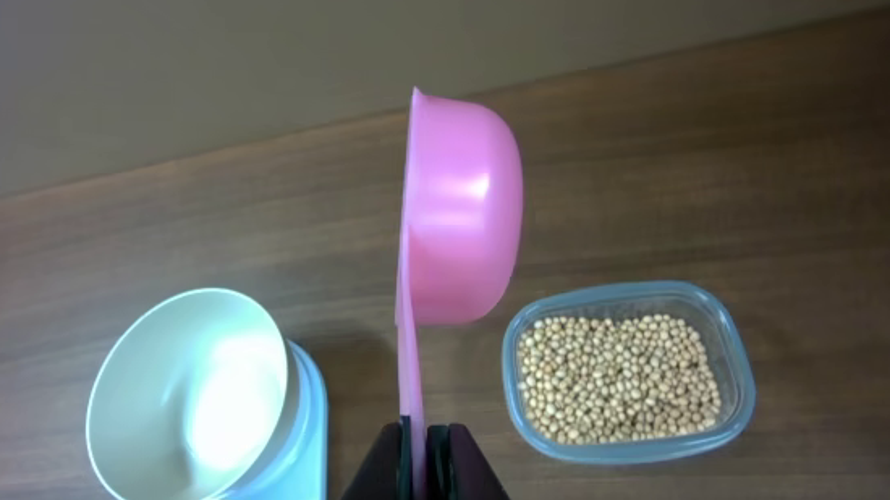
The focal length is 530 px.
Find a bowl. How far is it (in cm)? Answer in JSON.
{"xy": [620, 300], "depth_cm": 38.7}
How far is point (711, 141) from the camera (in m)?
0.505
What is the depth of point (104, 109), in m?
0.586
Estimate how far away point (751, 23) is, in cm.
54.1
